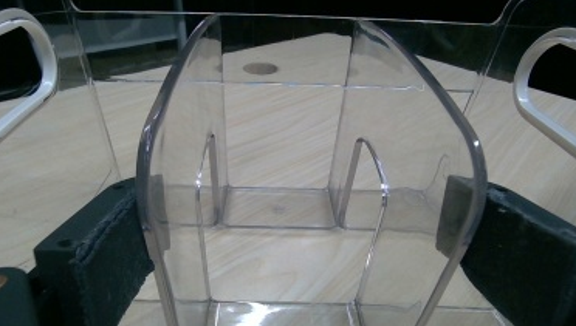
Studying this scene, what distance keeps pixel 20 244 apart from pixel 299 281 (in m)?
0.173

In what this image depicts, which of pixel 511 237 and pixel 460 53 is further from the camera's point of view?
pixel 460 53

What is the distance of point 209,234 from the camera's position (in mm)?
214

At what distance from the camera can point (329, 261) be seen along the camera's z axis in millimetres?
203

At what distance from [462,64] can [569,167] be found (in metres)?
0.208

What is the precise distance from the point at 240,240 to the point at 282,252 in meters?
0.028

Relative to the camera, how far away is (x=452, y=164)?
0.081 meters

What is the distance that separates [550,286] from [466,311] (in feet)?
0.433

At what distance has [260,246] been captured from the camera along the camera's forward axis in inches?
8.26

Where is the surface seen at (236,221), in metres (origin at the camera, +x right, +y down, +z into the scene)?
(-0.035, 0.040, 0.226)

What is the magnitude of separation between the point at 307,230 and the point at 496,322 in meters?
0.111

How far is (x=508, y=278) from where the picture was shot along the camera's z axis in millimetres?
76

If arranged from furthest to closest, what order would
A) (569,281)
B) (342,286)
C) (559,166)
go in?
(559,166) > (342,286) > (569,281)

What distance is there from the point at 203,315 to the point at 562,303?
0.428 feet

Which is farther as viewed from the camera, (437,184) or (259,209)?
(259,209)

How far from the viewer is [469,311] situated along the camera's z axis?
0.587 feet

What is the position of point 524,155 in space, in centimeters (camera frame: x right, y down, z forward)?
(21.7, -0.7, 31.8)

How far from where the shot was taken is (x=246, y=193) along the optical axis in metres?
0.249

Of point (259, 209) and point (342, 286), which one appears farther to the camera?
point (259, 209)

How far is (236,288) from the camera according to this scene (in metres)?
0.184

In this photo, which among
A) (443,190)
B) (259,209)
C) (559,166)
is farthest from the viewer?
(559,166)

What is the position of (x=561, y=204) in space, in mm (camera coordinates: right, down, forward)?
(206, 32, 262)

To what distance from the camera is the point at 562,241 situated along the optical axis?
0.214 feet
